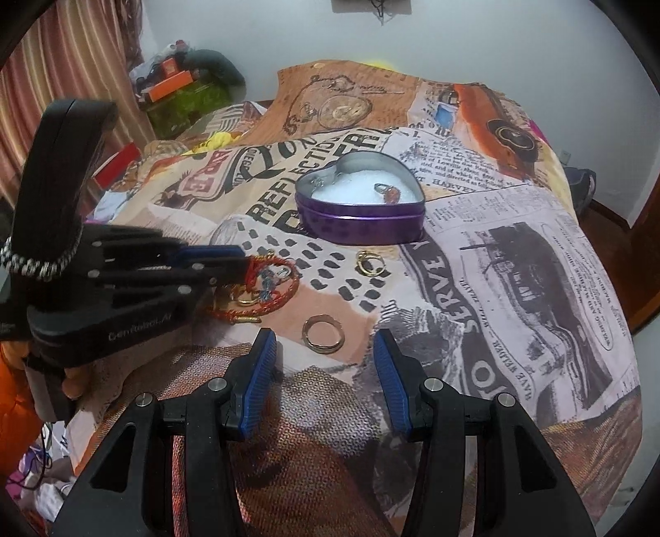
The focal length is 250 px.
- Am I right that pixel (189,177) is closer to the camera than pixel (232,74), or not?
(1) No (2) Yes
- (2)
- Which of pixel (212,333) and pixel (268,153) is the camera farther from?
(1) pixel (212,333) (2) pixel (268,153)
- (2)
- If I'm looking through this camera, how far away is pixel (288,109)?
(1) 21.5 inches (2) 8.8 inches (3) 5.6 inches (4) 13.8 inches
- (1)
- Estimate the camera's range to pixel (168,152).
(1) 16.4 inches (2) 30.6 inches
- (2)
